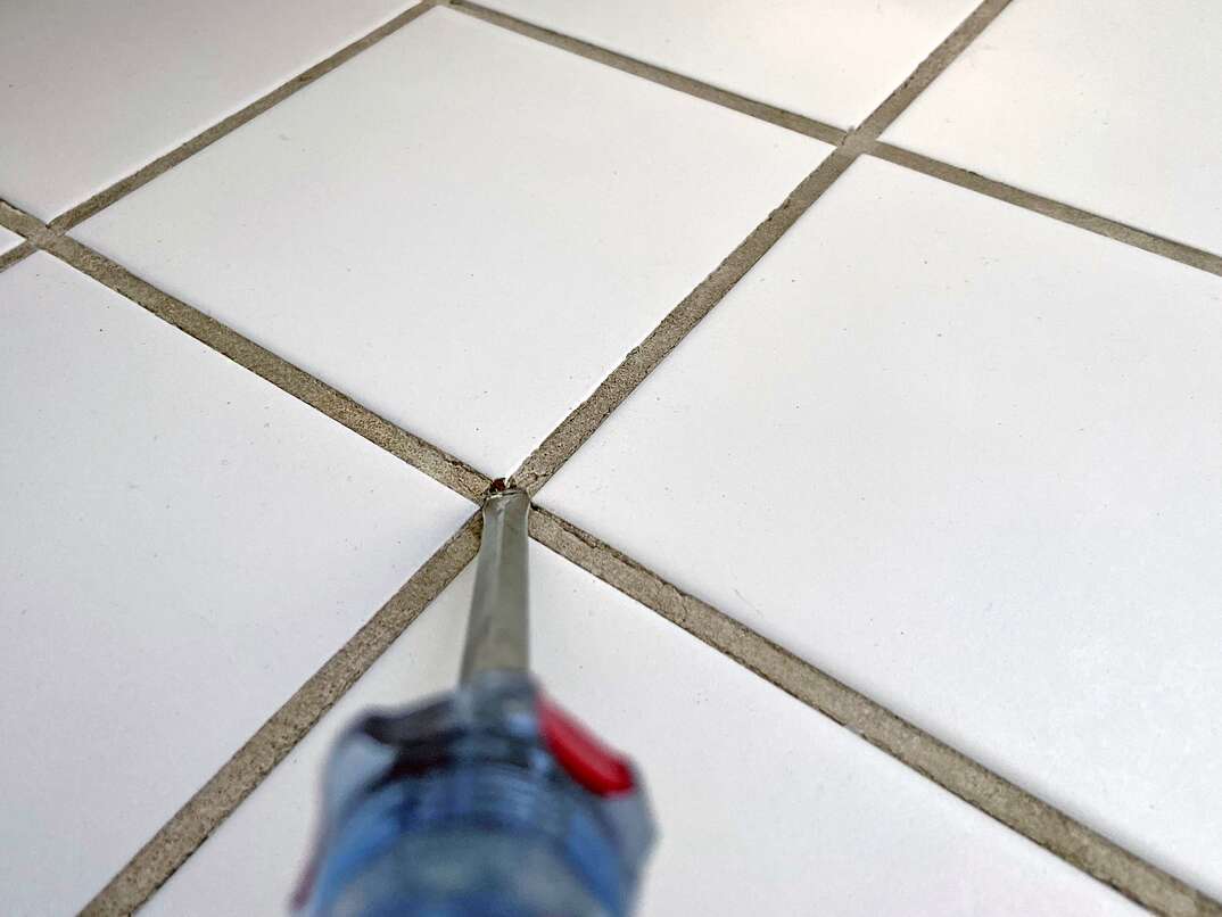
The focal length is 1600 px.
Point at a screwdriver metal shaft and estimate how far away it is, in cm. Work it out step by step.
Pixel: (501, 591)
Endpoints: (492, 669), (511, 488)
Apparent span = sqrt((511 - 492)^2 + (669 - 488)^2) = 182 px
Actual span: about 2.8 cm
Distance from the camera = focal length * actual span / apparent span = 1600 * 2.8 / 182 = 24.6 cm
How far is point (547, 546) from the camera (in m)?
0.28
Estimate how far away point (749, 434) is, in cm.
29.1
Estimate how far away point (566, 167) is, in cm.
34.5
